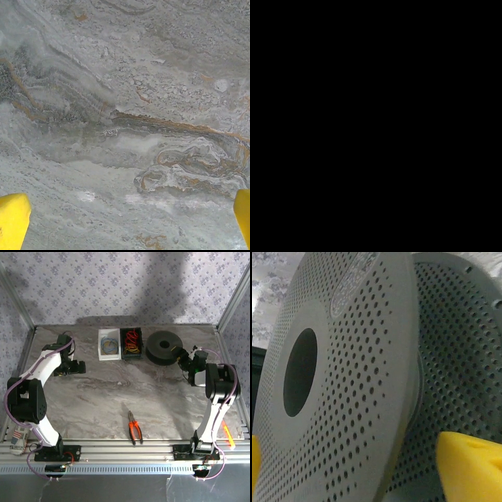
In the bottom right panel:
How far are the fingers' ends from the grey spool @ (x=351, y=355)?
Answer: 1.3 inches
